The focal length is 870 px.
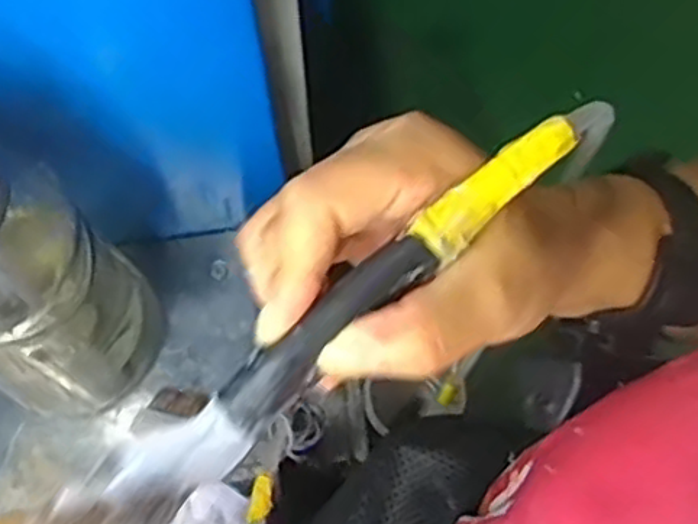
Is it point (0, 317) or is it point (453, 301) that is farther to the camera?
point (0, 317)

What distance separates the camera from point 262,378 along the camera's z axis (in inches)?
9.08

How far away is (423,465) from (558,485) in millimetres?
152

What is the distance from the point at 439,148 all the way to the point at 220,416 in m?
0.095

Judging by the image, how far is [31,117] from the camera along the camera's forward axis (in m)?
0.450

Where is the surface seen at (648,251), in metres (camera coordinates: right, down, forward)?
(0.102, -0.004, 0.300)

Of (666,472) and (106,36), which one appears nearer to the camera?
(666,472)

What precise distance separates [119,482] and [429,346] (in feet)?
0.289

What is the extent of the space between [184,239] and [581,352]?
1.192 ft

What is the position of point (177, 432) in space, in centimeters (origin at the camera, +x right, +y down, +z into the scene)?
(-4.6, 4.5, 22.9)

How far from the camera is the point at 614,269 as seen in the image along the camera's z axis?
301 mm

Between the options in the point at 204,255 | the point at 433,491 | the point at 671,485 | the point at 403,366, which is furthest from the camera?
the point at 204,255

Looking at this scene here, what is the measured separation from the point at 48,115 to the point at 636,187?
0.989 feet

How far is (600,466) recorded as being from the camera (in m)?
0.287

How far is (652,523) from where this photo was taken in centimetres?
25.7

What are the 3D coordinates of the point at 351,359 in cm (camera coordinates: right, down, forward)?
(0.1, 2.6, 22.9)

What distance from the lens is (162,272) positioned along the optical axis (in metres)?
0.627

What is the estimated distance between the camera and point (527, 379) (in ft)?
1.105

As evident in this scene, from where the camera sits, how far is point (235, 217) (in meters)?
0.617

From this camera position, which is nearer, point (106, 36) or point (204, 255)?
point (106, 36)

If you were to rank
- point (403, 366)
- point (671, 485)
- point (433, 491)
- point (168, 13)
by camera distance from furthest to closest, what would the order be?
point (433, 491)
point (168, 13)
point (671, 485)
point (403, 366)

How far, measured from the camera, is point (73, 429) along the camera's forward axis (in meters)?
0.572

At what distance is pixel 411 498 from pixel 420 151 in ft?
0.804
